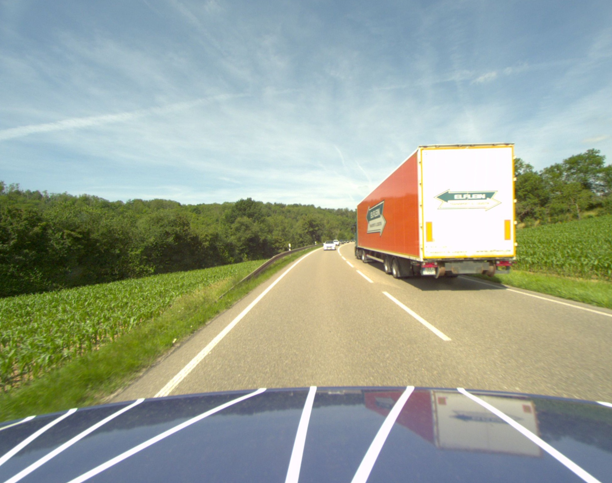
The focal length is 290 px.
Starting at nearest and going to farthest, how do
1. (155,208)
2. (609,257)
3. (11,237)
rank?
(609,257) < (11,237) < (155,208)

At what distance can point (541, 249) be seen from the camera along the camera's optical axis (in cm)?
596

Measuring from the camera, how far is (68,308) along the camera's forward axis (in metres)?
14.1

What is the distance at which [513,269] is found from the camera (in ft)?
19.7

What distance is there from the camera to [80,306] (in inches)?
578

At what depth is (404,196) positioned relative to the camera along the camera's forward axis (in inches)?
359

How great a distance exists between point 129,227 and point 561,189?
1735 inches

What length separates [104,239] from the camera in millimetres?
38901

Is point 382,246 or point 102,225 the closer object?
point 382,246

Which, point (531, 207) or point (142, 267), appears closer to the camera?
point (531, 207)

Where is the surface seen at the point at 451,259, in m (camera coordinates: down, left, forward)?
(0.40, -3.14, 6.08)

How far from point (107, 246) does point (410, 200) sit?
41.3 meters

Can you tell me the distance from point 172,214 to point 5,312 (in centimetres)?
3097

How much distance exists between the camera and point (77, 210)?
33843mm

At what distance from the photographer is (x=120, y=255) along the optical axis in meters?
37.9

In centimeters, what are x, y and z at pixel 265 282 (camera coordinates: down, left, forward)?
(163, 158, 1148)

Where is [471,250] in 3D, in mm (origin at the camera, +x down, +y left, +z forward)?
(197, -3528, 5996)

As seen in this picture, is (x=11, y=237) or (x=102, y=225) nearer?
(x=11, y=237)

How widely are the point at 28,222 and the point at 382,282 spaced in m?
34.6

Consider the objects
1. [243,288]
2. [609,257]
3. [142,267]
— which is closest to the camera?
[243,288]

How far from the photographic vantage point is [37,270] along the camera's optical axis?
2982 centimetres

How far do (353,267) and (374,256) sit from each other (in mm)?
1378

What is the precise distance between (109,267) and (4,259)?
29.2 feet
